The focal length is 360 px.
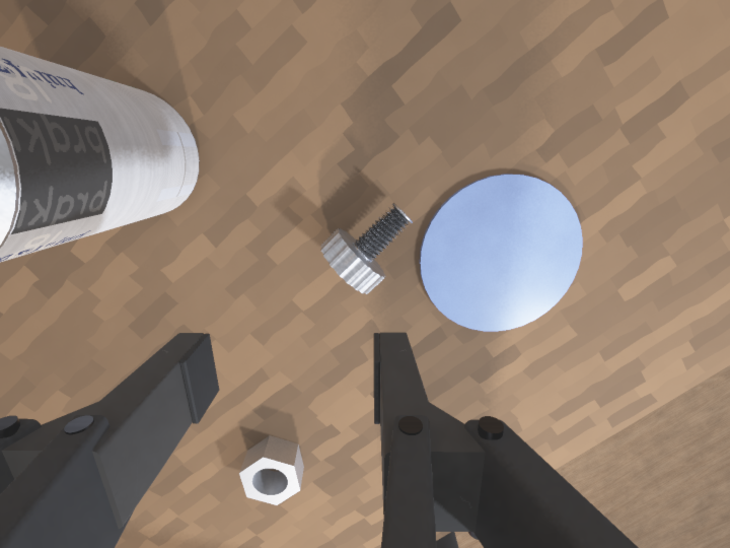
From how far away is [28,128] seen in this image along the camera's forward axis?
0.312 feet

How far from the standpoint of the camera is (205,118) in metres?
0.196

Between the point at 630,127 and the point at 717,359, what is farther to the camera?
the point at 717,359

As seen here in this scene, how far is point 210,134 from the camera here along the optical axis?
0.198 m

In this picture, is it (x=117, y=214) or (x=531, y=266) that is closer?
(x=117, y=214)

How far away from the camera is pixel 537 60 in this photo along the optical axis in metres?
0.191

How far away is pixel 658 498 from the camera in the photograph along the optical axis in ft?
4.261

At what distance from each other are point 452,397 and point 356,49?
0.749 feet

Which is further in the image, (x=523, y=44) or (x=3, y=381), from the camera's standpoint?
(x=3, y=381)

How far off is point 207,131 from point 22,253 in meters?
0.114

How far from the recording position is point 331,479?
0.278 m

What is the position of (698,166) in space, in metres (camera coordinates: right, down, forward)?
(0.197, -0.063, 0.211)

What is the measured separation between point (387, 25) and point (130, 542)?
0.418 meters

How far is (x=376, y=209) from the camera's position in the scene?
214 millimetres

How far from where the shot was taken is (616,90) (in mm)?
197

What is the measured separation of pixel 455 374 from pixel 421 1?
0.733 ft

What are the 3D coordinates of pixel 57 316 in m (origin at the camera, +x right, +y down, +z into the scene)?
(-0.198, 0.027, 0.229)
